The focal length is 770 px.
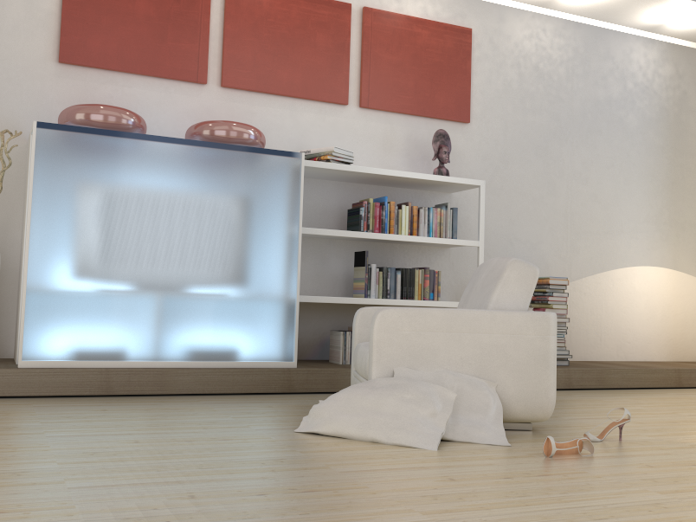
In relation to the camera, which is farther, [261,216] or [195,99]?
[195,99]

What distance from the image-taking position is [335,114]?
5858mm

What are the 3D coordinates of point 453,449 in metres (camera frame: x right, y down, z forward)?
(0.43, 0.78, 3.19)

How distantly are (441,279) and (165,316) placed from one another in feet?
8.15

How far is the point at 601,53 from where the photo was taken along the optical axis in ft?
23.1

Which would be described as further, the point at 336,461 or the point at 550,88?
the point at 550,88

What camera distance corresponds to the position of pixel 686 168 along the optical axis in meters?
7.44

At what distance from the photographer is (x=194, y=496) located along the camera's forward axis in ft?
7.39

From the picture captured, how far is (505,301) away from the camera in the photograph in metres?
3.82

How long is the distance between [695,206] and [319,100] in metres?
3.98

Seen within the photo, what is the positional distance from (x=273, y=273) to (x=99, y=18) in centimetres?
210

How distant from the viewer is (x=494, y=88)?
6.52m

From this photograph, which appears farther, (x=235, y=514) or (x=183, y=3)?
(x=183, y=3)

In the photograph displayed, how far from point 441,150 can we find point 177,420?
318 centimetres

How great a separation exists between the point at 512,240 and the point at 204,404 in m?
3.32

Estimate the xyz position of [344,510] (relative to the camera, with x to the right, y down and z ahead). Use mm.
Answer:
(-9, 703, 2178)

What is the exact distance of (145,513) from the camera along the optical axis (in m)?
2.05

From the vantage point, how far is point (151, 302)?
4.53 meters

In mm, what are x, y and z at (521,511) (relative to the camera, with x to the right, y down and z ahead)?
(502, 724, 2260)

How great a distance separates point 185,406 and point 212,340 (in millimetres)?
631

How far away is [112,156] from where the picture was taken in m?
4.46

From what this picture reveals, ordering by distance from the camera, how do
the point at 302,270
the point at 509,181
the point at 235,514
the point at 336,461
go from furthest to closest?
the point at 509,181 > the point at 302,270 > the point at 336,461 > the point at 235,514

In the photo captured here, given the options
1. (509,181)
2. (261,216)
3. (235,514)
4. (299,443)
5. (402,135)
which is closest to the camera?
(235,514)
